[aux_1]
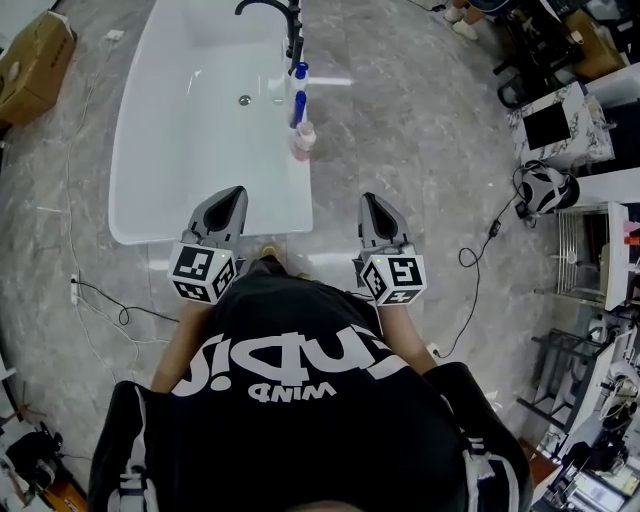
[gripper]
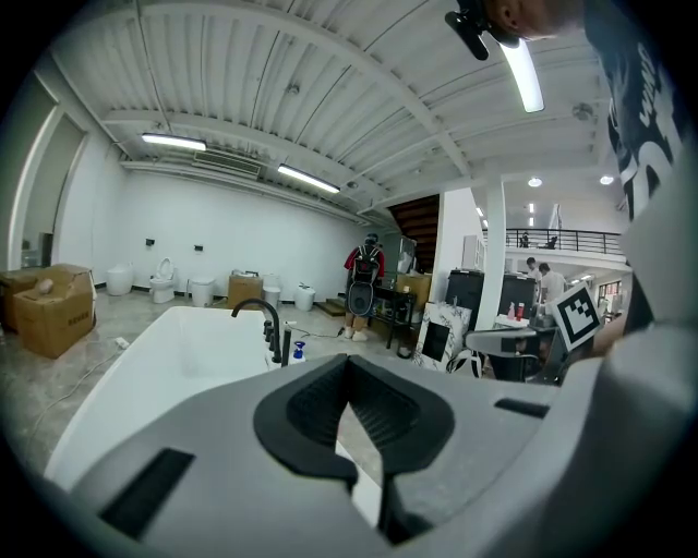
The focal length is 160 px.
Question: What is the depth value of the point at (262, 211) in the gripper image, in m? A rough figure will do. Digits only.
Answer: 3.4

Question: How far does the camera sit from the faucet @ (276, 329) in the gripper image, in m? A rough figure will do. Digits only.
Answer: 0.6

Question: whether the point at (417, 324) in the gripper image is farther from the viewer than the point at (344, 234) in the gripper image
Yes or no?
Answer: No

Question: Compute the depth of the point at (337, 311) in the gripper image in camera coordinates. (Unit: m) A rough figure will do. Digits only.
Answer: 3.7

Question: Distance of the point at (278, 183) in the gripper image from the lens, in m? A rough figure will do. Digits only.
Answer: 3.5

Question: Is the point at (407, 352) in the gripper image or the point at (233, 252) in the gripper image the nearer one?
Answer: point at (407, 352) in the gripper image

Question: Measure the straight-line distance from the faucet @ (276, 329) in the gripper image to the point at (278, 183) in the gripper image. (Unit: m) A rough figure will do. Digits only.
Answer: 4.1

